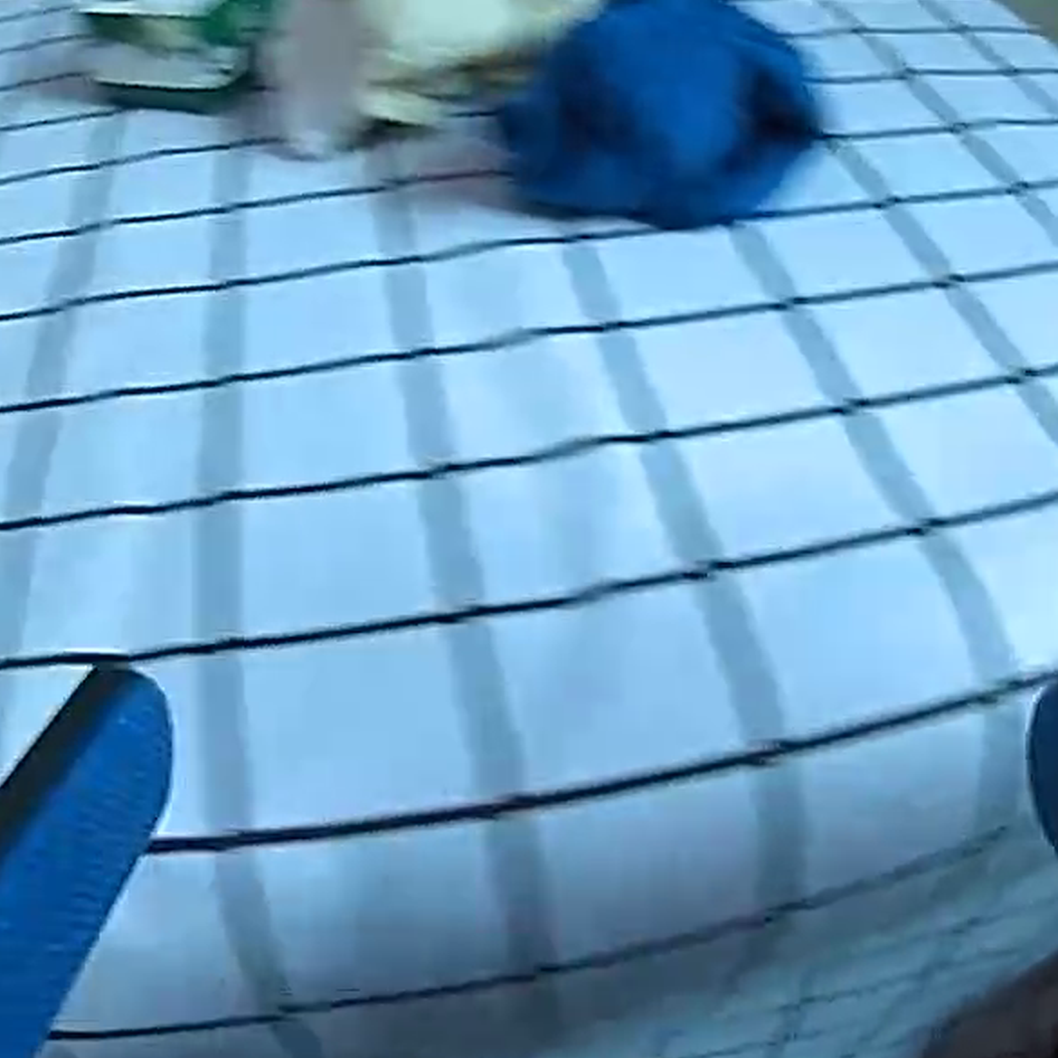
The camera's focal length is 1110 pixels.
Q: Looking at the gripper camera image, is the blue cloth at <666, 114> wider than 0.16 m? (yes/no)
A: no
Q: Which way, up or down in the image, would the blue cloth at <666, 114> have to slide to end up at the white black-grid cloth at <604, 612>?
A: down
